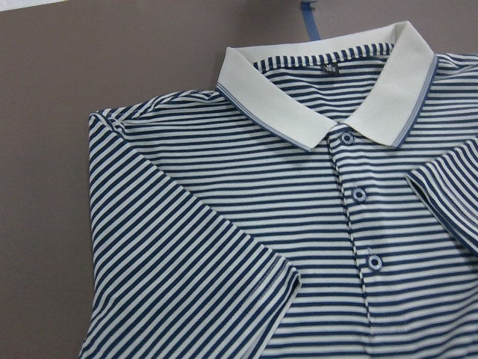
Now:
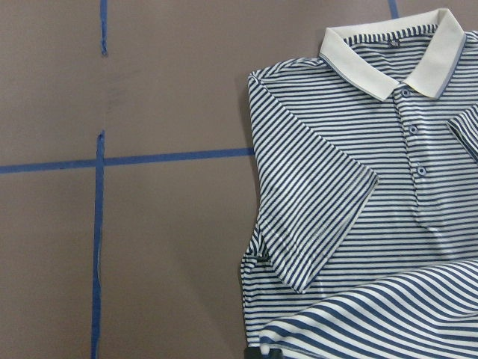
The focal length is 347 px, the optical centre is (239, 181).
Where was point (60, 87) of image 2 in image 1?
out of view
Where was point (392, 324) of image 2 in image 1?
out of view
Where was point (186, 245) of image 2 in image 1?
out of view
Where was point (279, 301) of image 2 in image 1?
out of view
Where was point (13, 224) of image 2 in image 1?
out of view
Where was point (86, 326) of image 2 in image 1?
out of view
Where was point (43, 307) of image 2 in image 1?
out of view
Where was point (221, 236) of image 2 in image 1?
out of view
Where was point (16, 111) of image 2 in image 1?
out of view
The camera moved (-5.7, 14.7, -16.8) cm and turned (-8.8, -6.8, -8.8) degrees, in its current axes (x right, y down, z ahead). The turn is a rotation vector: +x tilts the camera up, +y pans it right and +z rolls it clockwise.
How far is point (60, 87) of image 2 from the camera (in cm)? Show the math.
In image 1: out of view, so can't triangulate
Depth ≈ 44.9 cm
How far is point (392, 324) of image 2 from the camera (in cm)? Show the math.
In image 1: out of view, so can't triangulate
Depth ≈ 25.7 cm
